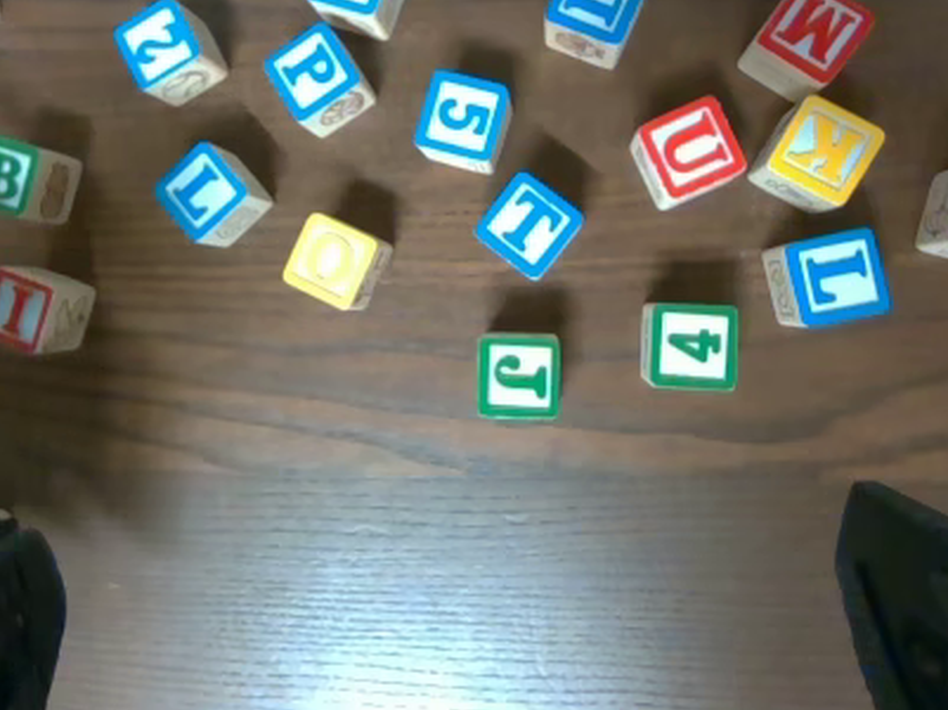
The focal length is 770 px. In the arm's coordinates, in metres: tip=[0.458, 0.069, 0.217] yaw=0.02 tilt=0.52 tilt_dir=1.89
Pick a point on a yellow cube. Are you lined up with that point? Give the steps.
Yellow cube: at (826, 140)
Spot straight below the gripper: (509, 420)
Error right in the image ≈ 0.111 m
Error up in the image ≈ 0.102 m
Image right, in the arm's axes = (cos(yaw), sin(yaw)) = (cos(0.02), sin(0.02)) = (1.000, 0.020)
Image up, in the arm's axes = (-sin(yaw), cos(yaw)) = (-0.020, 1.000)
Move = error right × image right + error up × image up = 0.111 × (1.000, 0.020) + 0.102 × (-0.020, 1.000) = (0.109, 0.104) m
New position = tip + move = (0.458, 0.069) + (0.109, 0.104) = (0.567, 0.173) m
Distance to move = √(0.109² + 0.104²) = 0.151 m
Lined up (within 0.02 m)? 0.151 ≥ 0.02, so no
